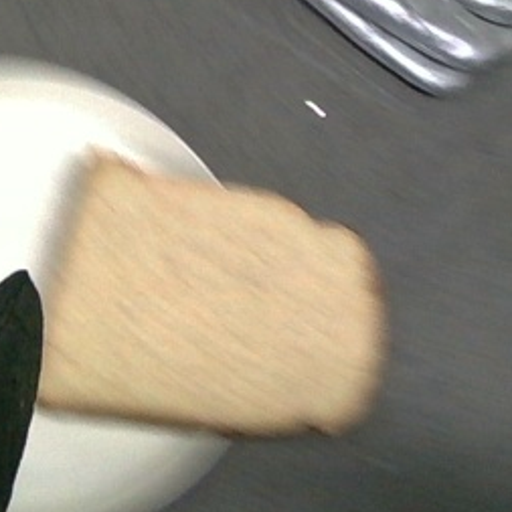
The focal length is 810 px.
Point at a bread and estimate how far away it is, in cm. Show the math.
Pixel: (211, 304)
Edge pixels: (49, 278), (386, 324)
Size in pixels = √((386 − 49)² + (324 − 278)²) = 340 px
Real size ≈ 14.0 cm
Distance = focal length × real size ÷ size in pixels = 810 × 14.0 ÷ 340 = 33.4 cm
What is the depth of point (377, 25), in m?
0.492
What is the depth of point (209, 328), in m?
0.318
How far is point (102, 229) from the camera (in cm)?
32.6
